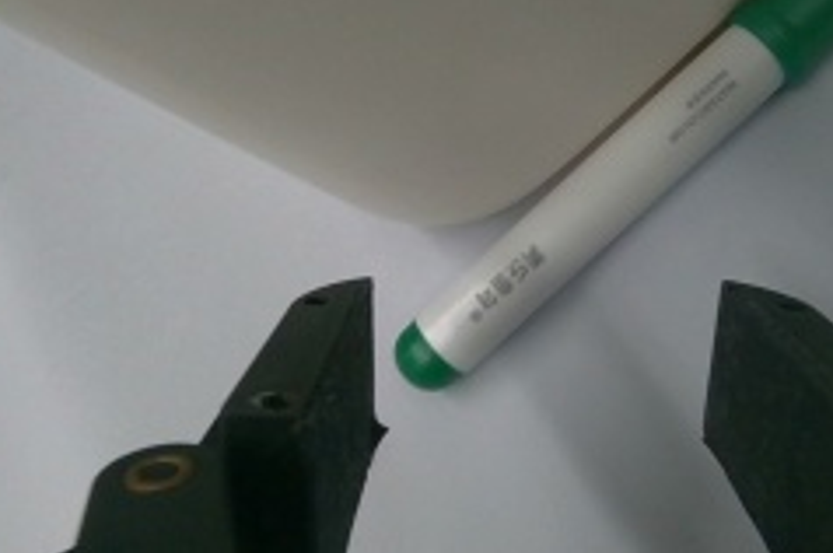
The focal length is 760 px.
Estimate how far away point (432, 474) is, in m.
0.154
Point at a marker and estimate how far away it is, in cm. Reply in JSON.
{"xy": [796, 19], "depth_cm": 13.2}
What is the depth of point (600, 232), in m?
0.140
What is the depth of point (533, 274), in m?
0.142
